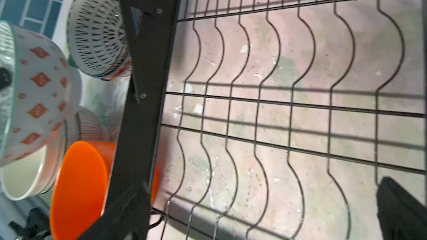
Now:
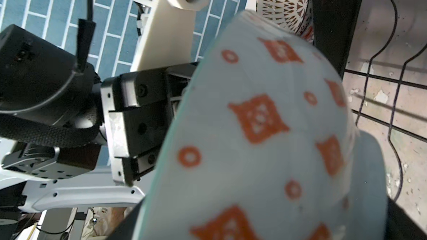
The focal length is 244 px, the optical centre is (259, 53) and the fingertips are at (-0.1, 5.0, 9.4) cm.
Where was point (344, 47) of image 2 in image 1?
[163, 71]
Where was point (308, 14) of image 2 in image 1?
[126, 45]
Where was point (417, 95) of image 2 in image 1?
[218, 103]
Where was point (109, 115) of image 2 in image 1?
out of view
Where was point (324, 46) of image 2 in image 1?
[142, 74]
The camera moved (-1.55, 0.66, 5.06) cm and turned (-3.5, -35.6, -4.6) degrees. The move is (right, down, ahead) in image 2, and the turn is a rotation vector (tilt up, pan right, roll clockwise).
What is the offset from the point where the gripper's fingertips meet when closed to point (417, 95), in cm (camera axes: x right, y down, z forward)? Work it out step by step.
In image 1: (218, 103)
Lens distortion: small
With the camera's turn undone = (218, 103) rotated by (3.5, 35.6, 4.6) degrees = (374, 94)
Parallax in x = 374 - 417 = -43 px
Pixels from centre = 374 - 259 = 115 px
Depth = (focal length * move right - pixels from centre * move ahead) / parallax = (244 * (-1.55) - 115 * 5.06) / (-43) = (-378.2 - 581.9) / (-43) = -960.1 / (-43) = 22.3 cm
Right of the camera ≈ 14.4 cm
Down from the camera ≈ 3.5 cm
Offset = (right, down, depth) - fingertips = (14.4, 3.5, 22.3) - (-0.1, 5.0, 9.4) = (14.5, -1.5, 12.9) cm
If I closed now, would that point be between the fingertips? no
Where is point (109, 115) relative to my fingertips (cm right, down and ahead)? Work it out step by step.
In image 1: out of view, so can't triangulate
Depth by eye ≈ 15.8 cm
Right of the camera ≈ -9.8 cm
Down from the camera ≈ 3.8 cm
Offset = (right, down, depth) - fingertips = (-9.8, 3.8, 15.8) - (-0.1, 5.0, 9.4) = (-9.7, -1.2, 6.4) cm
If I closed now, would that point be between the fingertips? no
